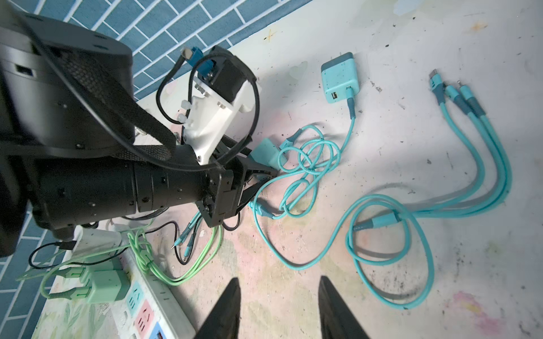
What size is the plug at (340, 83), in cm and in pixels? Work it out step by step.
Real span ≈ 5.1 cm
Edges: (334, 58), (345, 98)
Span in pixels = sqrt((345 - 334)^2 + (98 - 58)^2) = 41 px
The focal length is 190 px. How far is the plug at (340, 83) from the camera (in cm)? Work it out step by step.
Distance = focal length * real span / span in pixels = 190 * 5.1 / 41 = 23.6 cm
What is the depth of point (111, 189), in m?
0.138
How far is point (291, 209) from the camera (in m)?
0.238
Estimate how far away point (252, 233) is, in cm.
25.5
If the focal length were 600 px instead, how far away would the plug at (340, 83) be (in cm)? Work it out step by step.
Distance = focal length * real span / span in pixels = 600 * 5.1 / 41 = 74.6 cm
